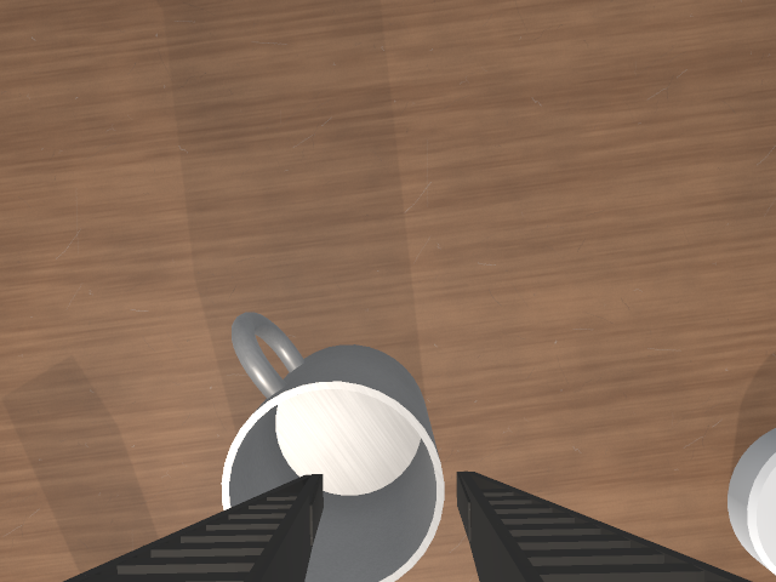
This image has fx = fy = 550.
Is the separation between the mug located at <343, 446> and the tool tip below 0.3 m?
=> Yes.
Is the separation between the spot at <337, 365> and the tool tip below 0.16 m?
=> Yes.
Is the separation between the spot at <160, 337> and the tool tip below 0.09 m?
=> No.
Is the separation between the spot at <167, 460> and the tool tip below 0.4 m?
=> Yes.
